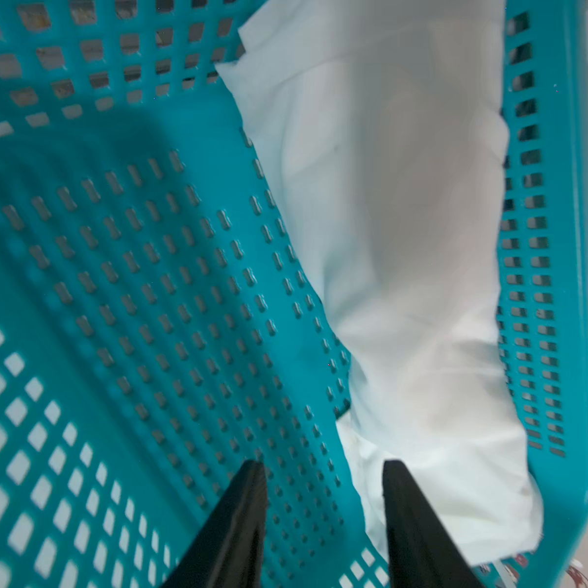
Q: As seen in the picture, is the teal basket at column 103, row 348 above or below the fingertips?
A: Above
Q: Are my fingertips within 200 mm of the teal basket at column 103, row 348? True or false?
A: True
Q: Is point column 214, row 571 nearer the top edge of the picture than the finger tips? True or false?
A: False
